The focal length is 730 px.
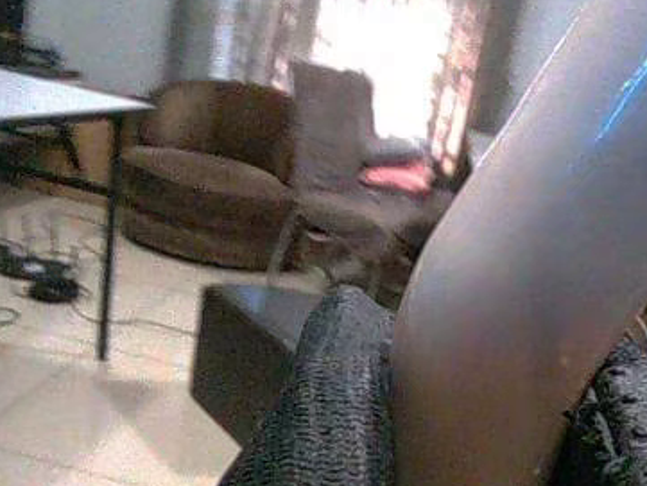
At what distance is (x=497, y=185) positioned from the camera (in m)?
0.072

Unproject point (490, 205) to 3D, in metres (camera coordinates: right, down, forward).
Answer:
(0.017, -0.004, 0.072)

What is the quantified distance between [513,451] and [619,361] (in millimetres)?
15

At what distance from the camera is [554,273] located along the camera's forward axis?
67mm

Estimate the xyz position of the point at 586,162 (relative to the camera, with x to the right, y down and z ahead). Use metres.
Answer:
(0.025, -0.007, 0.066)

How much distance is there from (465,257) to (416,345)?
0.010 metres

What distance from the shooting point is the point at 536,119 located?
0.071 m

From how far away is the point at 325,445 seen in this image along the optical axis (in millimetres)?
63

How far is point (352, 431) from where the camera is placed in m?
0.064

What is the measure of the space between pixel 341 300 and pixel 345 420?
0.108 feet

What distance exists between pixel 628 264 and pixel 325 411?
32 millimetres

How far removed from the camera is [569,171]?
67mm

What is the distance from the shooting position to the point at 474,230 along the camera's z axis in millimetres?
72

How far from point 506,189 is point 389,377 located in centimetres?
2.3

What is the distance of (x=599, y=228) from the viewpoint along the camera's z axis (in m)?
0.065

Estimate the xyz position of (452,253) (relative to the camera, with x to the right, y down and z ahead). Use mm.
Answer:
(13, 1, 73)

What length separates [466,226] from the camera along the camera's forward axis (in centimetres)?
7.3
